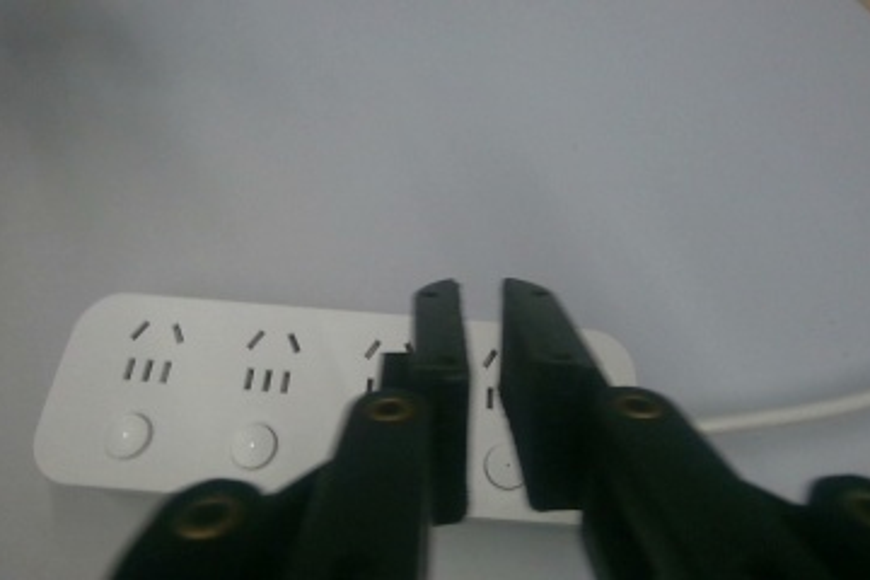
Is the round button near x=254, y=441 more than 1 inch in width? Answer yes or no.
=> no
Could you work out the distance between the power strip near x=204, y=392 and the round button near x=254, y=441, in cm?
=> approximately 2.6 centimeters
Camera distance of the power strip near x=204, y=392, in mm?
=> approximately 180 millimeters
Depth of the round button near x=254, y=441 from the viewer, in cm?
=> approximately 17.3 centimeters
